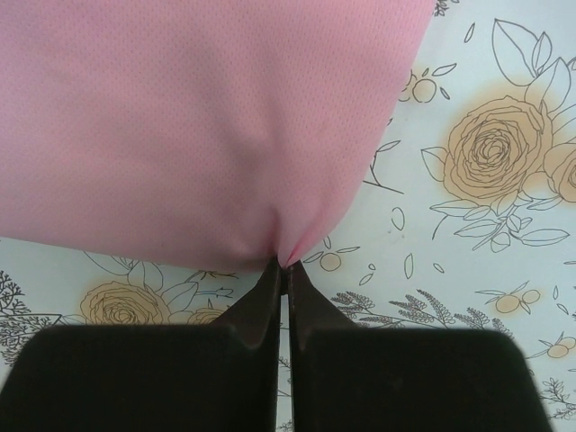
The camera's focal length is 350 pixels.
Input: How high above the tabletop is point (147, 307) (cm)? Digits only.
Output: 0.0
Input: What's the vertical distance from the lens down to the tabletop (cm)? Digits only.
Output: 12.8
